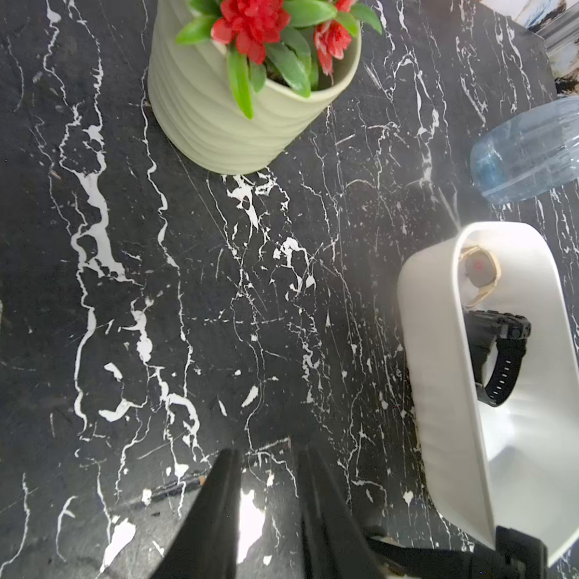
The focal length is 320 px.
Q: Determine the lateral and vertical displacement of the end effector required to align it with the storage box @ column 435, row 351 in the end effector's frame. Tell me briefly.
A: Move 125 mm to the right and 68 mm down.
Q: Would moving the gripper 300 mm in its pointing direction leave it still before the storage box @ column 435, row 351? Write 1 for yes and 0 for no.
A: 0
